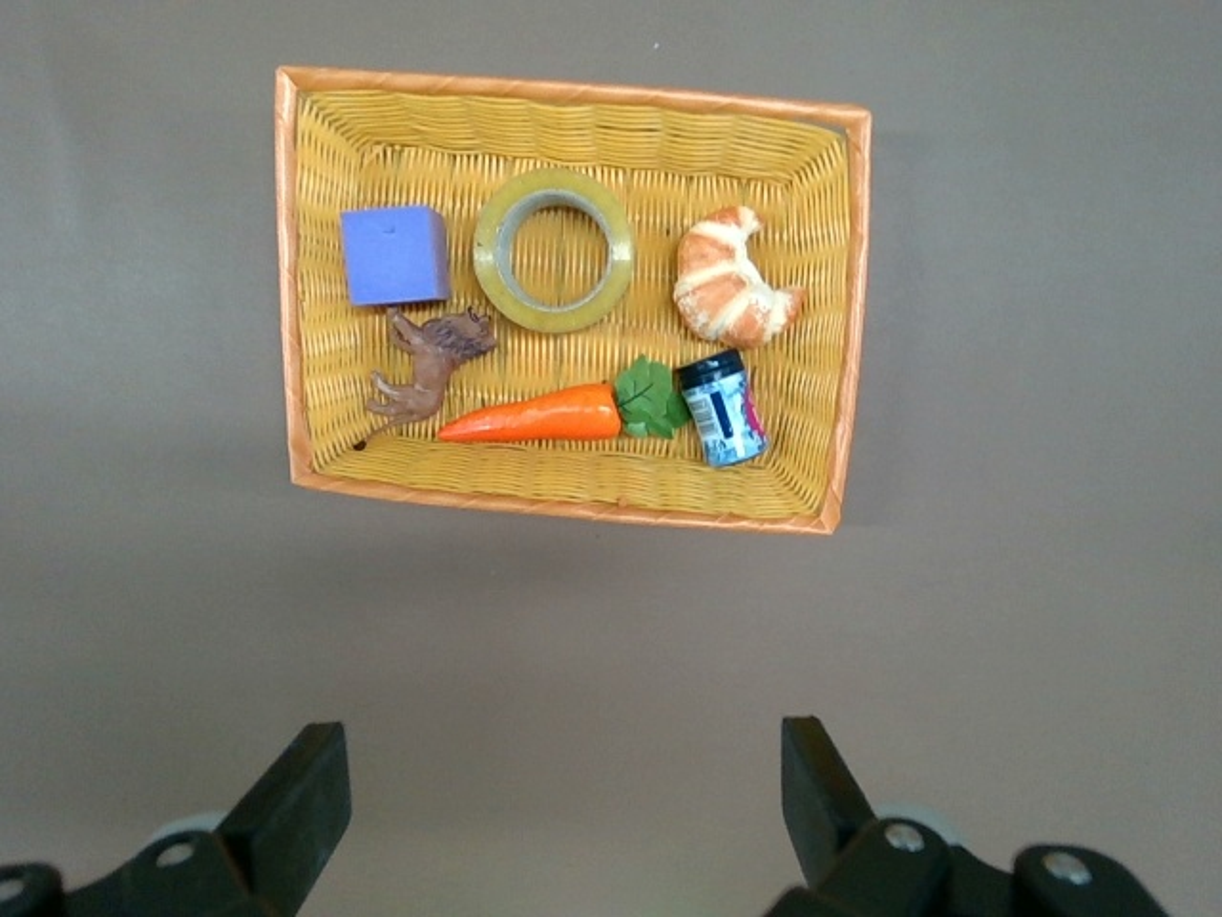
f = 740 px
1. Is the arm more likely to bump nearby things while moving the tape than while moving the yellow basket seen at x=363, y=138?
No.
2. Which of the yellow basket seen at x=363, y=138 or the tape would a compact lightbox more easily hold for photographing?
The tape.
